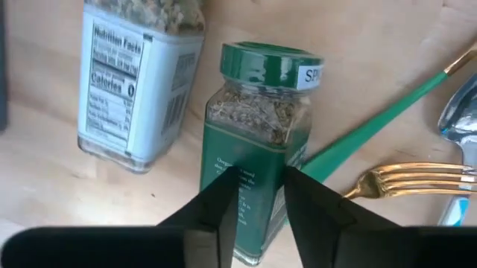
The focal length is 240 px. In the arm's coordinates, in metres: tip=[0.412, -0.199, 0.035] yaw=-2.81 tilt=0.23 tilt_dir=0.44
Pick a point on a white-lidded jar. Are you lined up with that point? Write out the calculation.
White-lidded jar: at (138, 82)
Going straight down, the gripper lands at: (262, 178)
Offset right in the image ≈ -0.054 m
Offset up in the image ≈ 0.043 m
Image right, in the arm's axes = (cos(yaw), sin(yaw)) = (cos(-2.81), sin(-2.81)) = (-0.946, -0.326)
Image up, in the arm's axes = (-sin(yaw), cos(yaw)) = (0.326, -0.946)
Move = offset right * image right + offset up * image up = -0.054 * (-0.946, -0.326) + 0.043 * (0.326, -0.946) = (0.065, -0.023) m
Goal = tip + move = (0.412, -0.199) + (0.065, -0.023) = (0.477, -0.222) m
Length of the move = sqrt(0.065^2 + (-0.023)^2) = 0.069 m
Lined up (within 0.02 m)? 0.069 >= 0.02, so no
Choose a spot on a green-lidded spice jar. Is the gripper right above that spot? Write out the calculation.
Green-lidded spice jar: at (257, 142)
Going straight down, the gripper lands at: (262, 178)
Offset right in the image ≈ -0.001 m
Offset up in the image ≈ 0.022 m
Image right, in the arm's axes = (cos(yaw), sin(yaw)) = (cos(-2.81), sin(-2.81)) = (-0.946, -0.326)
Image up, in the arm's axes = (-sin(yaw), cos(yaw)) = (0.326, -0.946)
Move = offset right * image right + offset up * image up = -0.001 * (-0.946, -0.326) + 0.022 * (0.326, -0.946) = (0.008, -0.020) m
Goal = tip + move = (0.412, -0.199) + (0.008, -0.020) = (0.420, -0.219) m
Length of the move = sqrt(0.008^2 + (-0.020)^2) = 0.022 m
Lined up (within 0.02 m)? 0.022 >= 0.02, so no
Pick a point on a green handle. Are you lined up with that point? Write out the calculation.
Green handle: at (373, 126)
Going straight down, the gripper lands at: (262, 178)
Offset right in the image ≈ 0.054 m
Offset up in the image ≈ 0.015 m
Image right, in the arm's axes = (cos(yaw), sin(yaw)) = (cos(-2.81), sin(-2.81)) = (-0.946, -0.326)
Image up, in the arm's axes = (-sin(yaw), cos(yaw)) = (0.326, -0.946)
Move = offset right * image right + offset up * image up = 0.054 * (-0.946, -0.326) + 0.015 * (0.326, -0.946) = (-0.046, -0.032) m
Goal = tip + move = (0.412, -0.199) + (-0.046, -0.032) = (0.366, -0.231) m
Length of the move = sqrt((-0.046)^2 + (-0.032)^2) = 0.056 m
Lined up (within 0.02 m)? 0.056 >= 0.02, so no
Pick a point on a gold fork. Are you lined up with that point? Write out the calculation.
Gold fork: at (410, 181)
Going straight down, the gripper lands at: (262, 178)
Offset right in the image ≈ 0.078 m
Offset up in the image ≈ -0.014 m
Image right, in the arm's axes = (cos(yaw), sin(yaw)) = (cos(-2.81), sin(-2.81)) = (-0.946, -0.326)
Image up, in the arm's axes = (-sin(yaw), cos(yaw)) = (0.326, -0.946)
Move = offset right * image right + offset up * image up = 0.078 * (-0.946, -0.326) + (-0.014) * (0.326, -0.946) = (-0.078, -0.012) m
Goal = tip + move = (0.412, -0.199) + (-0.078, -0.012) = (0.334, -0.211) m
Length of the move = sqrt((-0.078)^2 + (-0.012)^2) = 0.079 m
Lined up (within 0.02 m)? 0.079 >= 0.02, so no
